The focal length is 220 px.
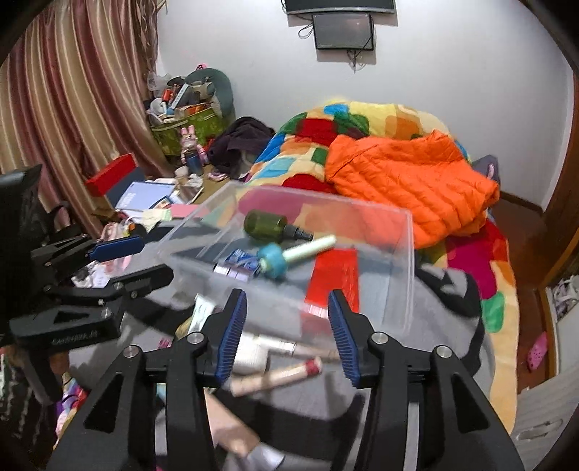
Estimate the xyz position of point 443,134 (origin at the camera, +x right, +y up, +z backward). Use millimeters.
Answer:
(452, 303, -465)

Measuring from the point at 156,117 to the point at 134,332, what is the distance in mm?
1926

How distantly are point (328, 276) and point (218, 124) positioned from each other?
1776 millimetres

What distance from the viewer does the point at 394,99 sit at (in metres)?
1.209

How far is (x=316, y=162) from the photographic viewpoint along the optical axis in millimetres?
666

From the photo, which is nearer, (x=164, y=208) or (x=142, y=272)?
(x=142, y=272)

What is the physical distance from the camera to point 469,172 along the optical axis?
39.7 cm

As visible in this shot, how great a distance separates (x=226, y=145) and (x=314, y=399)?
99.8 cm

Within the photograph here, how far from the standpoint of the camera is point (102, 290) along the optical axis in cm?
10.6

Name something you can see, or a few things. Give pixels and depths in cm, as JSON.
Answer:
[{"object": "cream tube", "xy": [279, 373], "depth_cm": 17.0}]

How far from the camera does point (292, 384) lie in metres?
0.172

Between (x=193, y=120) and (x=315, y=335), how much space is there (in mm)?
1716

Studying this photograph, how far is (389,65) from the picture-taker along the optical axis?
1.034 m

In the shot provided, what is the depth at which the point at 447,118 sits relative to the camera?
1114mm

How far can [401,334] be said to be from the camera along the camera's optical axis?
0.431 ft

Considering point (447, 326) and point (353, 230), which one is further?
point (353, 230)

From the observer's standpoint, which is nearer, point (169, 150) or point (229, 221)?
point (229, 221)

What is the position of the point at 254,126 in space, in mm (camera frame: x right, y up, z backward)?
(-150, 568, -1014)
